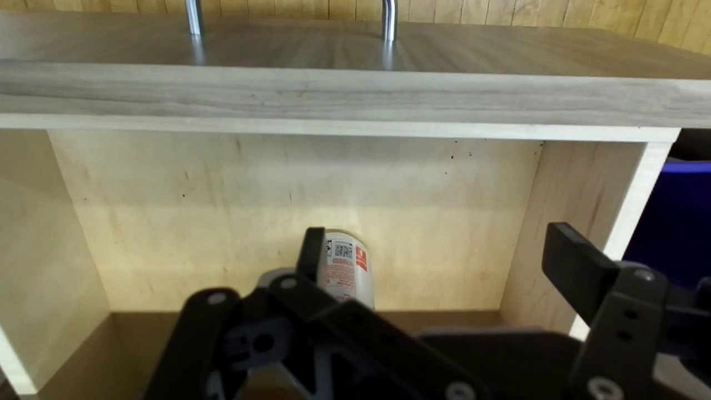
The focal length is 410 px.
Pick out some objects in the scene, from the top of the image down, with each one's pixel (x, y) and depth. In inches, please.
blue plastic bin: [672, 236]; 26.3 in
white can: [346, 273]; 10.7 in

